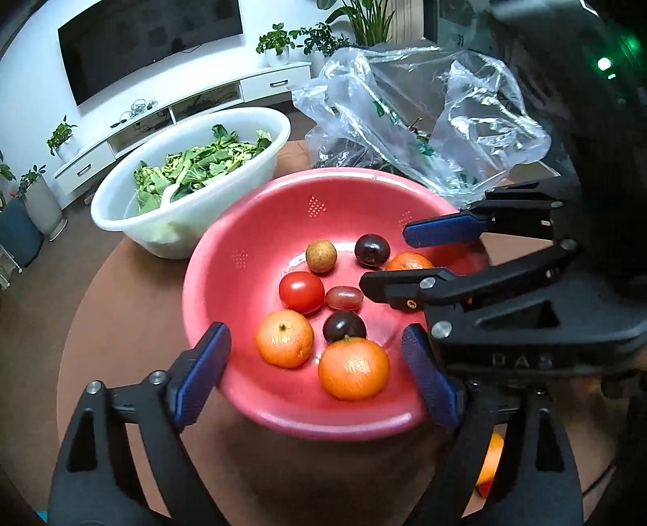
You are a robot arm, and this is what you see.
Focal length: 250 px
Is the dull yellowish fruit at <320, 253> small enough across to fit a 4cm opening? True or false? True.
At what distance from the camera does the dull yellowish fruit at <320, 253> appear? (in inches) About 7.5in.
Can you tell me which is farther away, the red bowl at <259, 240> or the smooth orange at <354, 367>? The red bowl.
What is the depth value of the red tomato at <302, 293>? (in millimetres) About 166mm.
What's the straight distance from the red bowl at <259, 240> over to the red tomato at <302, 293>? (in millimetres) About 59mm.
